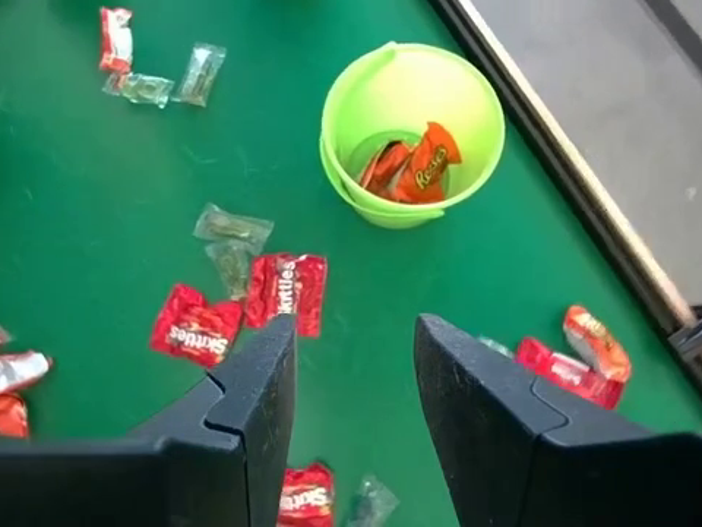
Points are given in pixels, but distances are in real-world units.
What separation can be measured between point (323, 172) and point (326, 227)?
0.061 m

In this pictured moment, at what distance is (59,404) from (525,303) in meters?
0.465

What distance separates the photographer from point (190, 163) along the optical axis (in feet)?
1.638

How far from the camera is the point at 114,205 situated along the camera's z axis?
48.7cm

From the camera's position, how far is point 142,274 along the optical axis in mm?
473

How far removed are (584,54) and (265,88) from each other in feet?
4.450

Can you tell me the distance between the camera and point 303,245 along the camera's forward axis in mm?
484

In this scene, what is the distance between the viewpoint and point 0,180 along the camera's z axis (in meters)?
0.491

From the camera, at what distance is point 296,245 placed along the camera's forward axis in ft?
1.586

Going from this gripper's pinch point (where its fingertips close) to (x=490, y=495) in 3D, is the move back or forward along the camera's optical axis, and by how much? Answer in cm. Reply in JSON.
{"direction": "back", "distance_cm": 3.7}

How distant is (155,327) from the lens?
46.0 centimetres

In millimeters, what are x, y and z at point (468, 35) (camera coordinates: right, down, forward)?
(128, -249, 527)

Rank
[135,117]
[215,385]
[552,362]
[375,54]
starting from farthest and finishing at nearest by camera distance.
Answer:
[135,117]
[552,362]
[375,54]
[215,385]

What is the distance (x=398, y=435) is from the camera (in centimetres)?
44.7

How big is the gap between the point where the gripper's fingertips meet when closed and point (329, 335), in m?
0.360

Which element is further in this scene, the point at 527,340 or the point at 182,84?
the point at 182,84

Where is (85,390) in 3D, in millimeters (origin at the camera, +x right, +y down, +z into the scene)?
(-259, 123, 447)

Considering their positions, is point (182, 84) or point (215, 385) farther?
point (182, 84)

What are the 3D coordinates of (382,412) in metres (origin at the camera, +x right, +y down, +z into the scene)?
(0.029, 0.139, 0.451)

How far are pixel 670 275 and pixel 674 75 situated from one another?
63.4 centimetres

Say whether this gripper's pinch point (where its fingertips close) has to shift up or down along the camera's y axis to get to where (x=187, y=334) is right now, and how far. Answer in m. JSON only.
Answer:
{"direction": "down", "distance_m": 0.051}

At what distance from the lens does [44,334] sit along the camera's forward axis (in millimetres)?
457

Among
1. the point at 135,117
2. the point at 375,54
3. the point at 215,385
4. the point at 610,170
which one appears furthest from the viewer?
the point at 610,170

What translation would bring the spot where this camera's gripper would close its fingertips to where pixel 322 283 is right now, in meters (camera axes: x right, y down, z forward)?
(-0.032, 0.002, 0.362)

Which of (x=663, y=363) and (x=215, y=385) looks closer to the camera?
(x=215, y=385)

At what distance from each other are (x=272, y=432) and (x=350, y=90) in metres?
0.380

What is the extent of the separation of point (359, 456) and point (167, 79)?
17.53 inches
